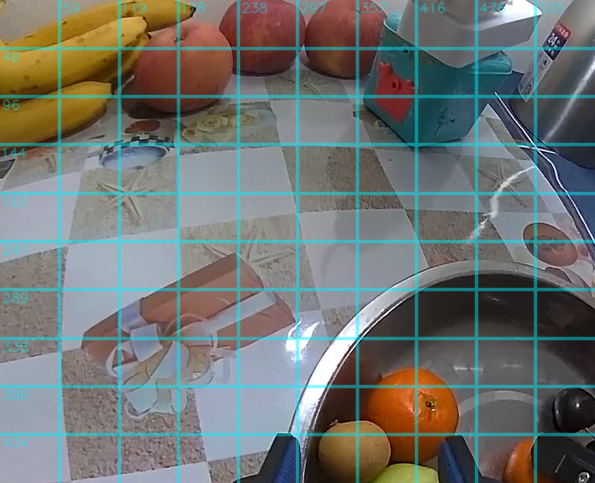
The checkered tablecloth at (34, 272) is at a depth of 7.6 in.
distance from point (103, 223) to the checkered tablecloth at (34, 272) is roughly 2.0 in
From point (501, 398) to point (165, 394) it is 6.6 in.
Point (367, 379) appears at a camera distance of 6.3 in.
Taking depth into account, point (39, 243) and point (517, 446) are 11.1 in apart.
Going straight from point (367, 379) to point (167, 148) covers 7.8 in.
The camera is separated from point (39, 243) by 8.0 in.
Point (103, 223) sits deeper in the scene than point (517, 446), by 2.6 in.
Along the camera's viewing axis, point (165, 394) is 6.4 in out.
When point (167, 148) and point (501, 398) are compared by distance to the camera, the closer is point (501, 398).
